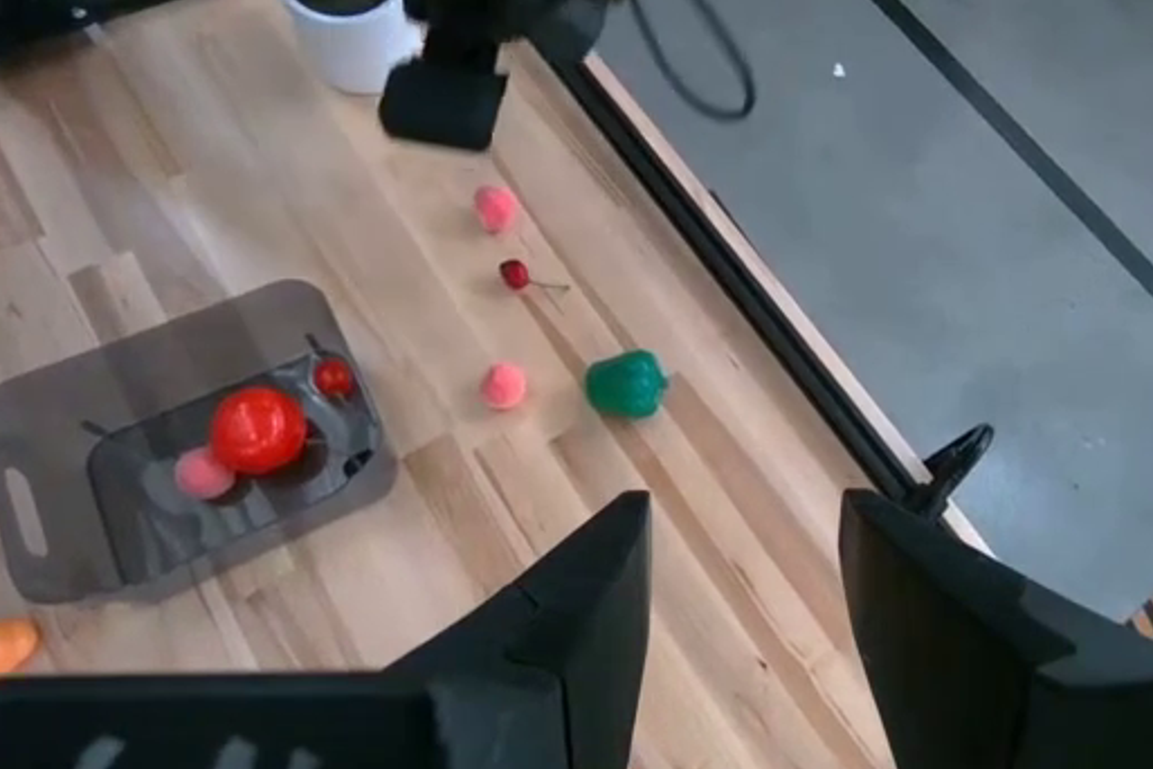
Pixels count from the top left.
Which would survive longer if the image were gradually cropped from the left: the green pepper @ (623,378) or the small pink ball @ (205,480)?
the green pepper
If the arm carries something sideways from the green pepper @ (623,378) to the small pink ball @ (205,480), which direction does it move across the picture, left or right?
left
